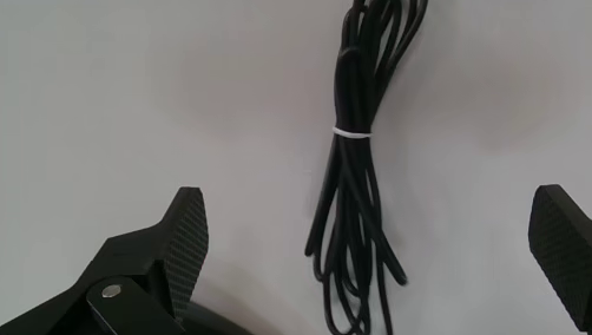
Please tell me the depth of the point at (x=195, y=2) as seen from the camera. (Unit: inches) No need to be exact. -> roughly 9 inches
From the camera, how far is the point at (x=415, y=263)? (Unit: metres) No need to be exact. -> roughly 0.22 metres
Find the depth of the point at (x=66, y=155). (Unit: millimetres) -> roughly 246 millimetres
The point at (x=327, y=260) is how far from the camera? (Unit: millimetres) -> roughly 216 millimetres
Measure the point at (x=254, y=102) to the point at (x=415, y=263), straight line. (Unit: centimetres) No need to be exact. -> roughly 10 centimetres
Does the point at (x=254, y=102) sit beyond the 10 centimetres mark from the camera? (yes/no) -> yes
